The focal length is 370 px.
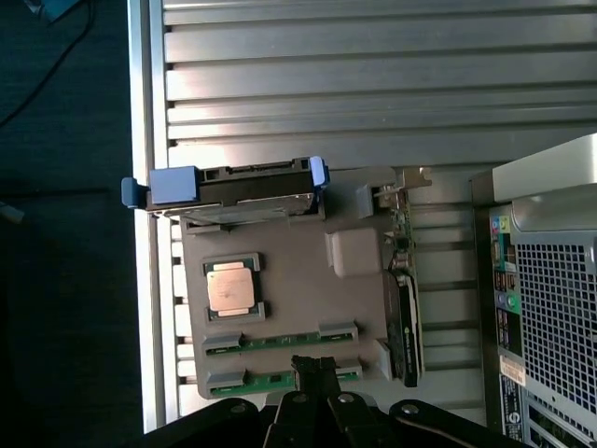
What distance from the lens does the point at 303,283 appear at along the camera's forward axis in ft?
1.184

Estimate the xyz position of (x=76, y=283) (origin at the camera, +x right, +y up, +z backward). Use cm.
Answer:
(-74.1, -18.4, -122.1)

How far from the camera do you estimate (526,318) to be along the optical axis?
30.3 cm

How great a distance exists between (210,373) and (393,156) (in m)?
0.283

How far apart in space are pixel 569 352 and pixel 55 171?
4.757 ft

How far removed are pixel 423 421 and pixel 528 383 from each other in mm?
278

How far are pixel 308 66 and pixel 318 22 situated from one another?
0.048 meters

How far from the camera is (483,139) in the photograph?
1.228ft

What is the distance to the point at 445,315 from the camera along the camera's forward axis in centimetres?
36.7

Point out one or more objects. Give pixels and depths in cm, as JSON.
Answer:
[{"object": "slatted table", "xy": [374, 85], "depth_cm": 37.8}]

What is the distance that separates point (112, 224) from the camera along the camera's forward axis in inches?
48.35

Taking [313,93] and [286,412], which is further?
[313,93]

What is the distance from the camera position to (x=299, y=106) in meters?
0.377

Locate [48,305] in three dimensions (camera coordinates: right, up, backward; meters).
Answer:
(-0.836, -0.260, -1.220)

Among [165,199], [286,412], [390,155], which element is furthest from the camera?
[390,155]

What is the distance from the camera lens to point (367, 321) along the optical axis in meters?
0.359

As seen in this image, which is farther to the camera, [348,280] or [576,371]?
[348,280]

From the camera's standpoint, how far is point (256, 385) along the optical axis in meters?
0.339
